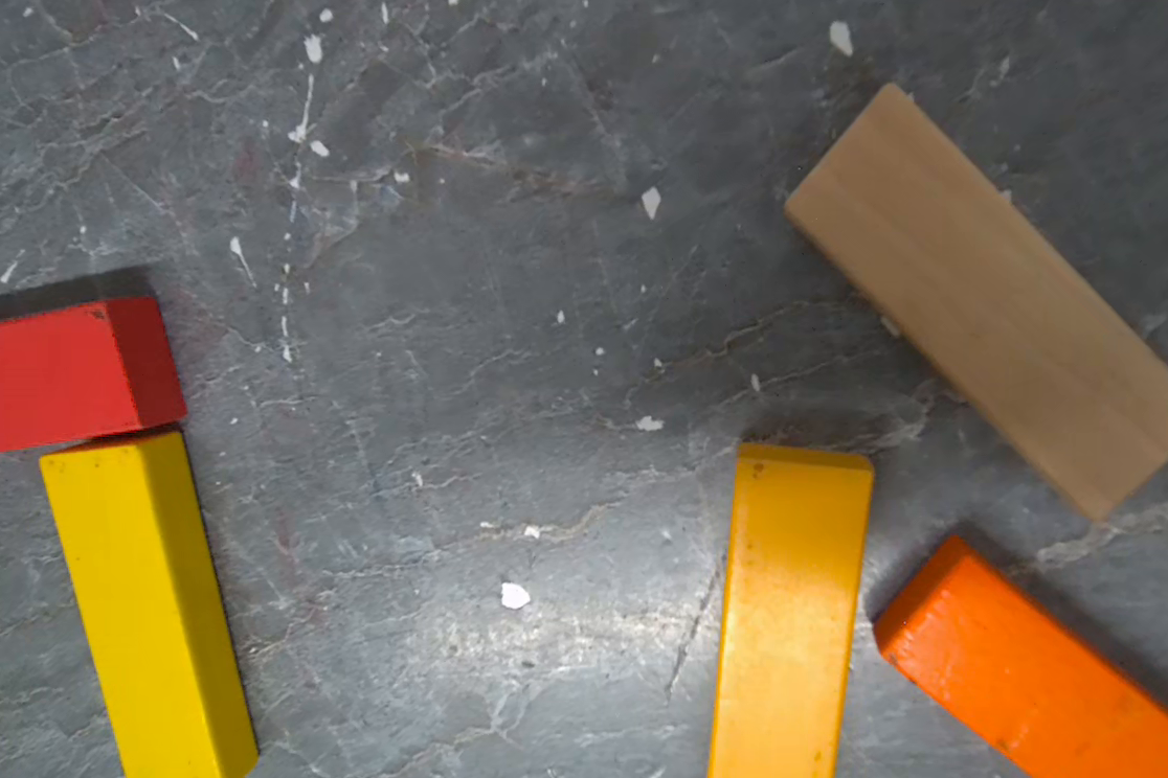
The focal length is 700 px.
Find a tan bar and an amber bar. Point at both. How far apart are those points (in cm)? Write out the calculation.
Tan bar: at (998, 304), depth ≈ 14.1 cm
Amber bar: at (789, 655), depth ≈ 15.8 cm
Difference across the image ≈ 8.1 cm
Depth difference = 15.8 − 14.1 = 1.7 cm
Distance = √(difference across the image² + depth difference²) = √(8.1² + 1.7²) = 8.3 cm
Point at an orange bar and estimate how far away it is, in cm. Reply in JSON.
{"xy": [1085, 723], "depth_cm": 15.5}
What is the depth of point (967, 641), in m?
0.155
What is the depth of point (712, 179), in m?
0.157
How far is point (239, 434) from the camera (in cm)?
18.3
